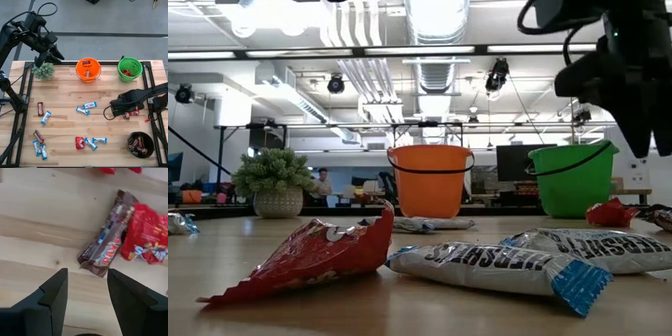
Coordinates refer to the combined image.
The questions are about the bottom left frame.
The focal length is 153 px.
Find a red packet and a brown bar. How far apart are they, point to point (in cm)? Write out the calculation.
Red packet: at (151, 235), depth ≈ 16.0 cm
Brown bar: at (109, 238), depth ≈ 16.2 cm
Difference in the image plane ≈ 4.4 cm
Depth difference = 16.2 − 16.0 = 0.2 cm
Total distance = √(difference in the image plane² + depth difference²) = √(4.4² + 0.2²) = 4.4 cm
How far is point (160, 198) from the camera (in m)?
0.171
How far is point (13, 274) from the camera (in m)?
0.195
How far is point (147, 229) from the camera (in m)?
0.159
